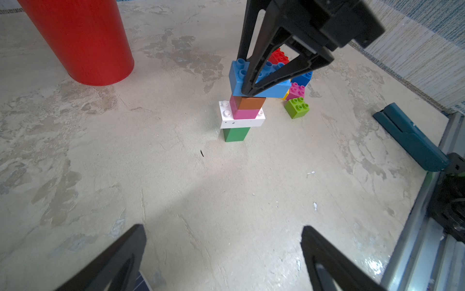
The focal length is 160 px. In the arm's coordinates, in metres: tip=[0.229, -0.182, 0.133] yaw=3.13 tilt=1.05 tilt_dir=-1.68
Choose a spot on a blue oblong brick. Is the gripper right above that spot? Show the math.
Blue oblong brick: pixel (259, 81)
Going straight down, the gripper lands at: (209, 243)
Offset right in the image ≈ 0.033 m
Offset up in the image ≈ 0.131 m
Image right, in the arm's axes = (cos(yaw), sin(yaw)) = (cos(3.13), sin(3.13)) = (-1.000, 0.012)
Image up, in the arm's axes = (-sin(yaw), cos(yaw)) = (-0.012, -1.000)
Move = offset right * image right + offset up * image up = 0.033 * (-1.000, 0.012) + 0.131 * (-0.012, -1.000) = (-0.035, -0.131) m
Goal = tip + move = (0.229, -0.182) + (-0.035, -0.131) = (0.194, -0.313) m
Distance to move = sqrt((-0.035)^2 + (-0.131)^2) = 0.136 m
Lined up (within 0.02 m)? 0.136 >= 0.02, so no
